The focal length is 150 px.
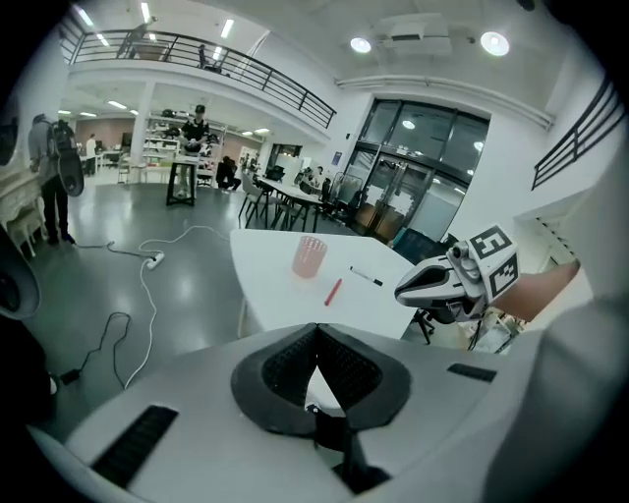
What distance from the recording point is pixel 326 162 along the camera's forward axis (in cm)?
459.9

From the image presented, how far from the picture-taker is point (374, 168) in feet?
12.868

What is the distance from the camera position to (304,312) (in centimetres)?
32.3

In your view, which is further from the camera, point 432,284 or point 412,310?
point 412,310

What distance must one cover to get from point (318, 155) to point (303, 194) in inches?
137.96

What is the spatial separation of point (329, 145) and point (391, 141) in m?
2.040

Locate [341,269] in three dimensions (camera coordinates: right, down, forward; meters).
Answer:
(0.096, 0.070, 0.566)

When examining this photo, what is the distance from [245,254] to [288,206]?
156.9cm

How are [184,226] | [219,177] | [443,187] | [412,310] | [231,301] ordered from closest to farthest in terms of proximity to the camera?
[412,310], [231,301], [184,226], [443,187], [219,177]

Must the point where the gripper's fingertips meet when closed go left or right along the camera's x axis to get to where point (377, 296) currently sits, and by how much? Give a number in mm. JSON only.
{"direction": "right", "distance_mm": 211}

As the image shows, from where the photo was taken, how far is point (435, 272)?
0.219 meters

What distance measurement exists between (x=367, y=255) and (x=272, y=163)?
624.4 centimetres

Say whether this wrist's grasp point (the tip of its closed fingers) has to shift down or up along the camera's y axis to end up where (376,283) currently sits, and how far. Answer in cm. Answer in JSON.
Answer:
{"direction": "down", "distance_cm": 7.5}

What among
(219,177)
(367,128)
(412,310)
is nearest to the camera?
(412,310)

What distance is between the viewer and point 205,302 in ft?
3.126

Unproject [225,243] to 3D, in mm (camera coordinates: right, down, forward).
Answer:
(-1124, -105, 1670)

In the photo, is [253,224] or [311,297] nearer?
[311,297]

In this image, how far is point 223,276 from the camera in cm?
124.3

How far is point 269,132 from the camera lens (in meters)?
4.630

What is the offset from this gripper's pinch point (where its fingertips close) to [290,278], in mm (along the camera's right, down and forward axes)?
(-82, 23, 302)

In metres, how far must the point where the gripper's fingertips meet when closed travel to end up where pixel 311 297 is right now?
0.276

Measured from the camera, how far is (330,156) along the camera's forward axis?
176.56 inches

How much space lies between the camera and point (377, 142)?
3763 mm

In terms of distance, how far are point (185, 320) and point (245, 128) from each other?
625.8cm

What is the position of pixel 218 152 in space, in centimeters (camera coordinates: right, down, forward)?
(-255.3, -258.7, 304.3)

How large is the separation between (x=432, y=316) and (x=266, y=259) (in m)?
1.708

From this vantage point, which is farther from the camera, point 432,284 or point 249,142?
point 249,142
